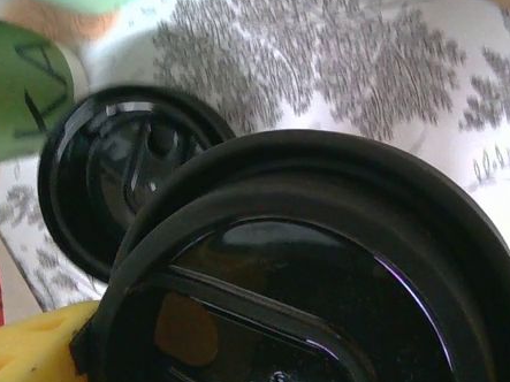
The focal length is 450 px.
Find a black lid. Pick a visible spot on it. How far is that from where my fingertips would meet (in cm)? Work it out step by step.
Where the fingertips would meet: at (309, 320), depth ≈ 9.3 cm
Black lid: at (112, 152), depth ≈ 20.4 cm
Ahead = object depth − fingertip depth = 20.4 − 9.3 = 11.1 cm
Right of the fingertips ≈ -8.8 cm
Down from the fingertips ≈ -3.4 cm
Straight-line distance = √(ahead² + right² + down²) = √(11.1² + (-8.8)² + (-3.4)²) = 14.6 cm
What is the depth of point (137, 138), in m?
0.203
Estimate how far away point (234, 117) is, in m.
0.214
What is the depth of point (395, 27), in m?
0.192
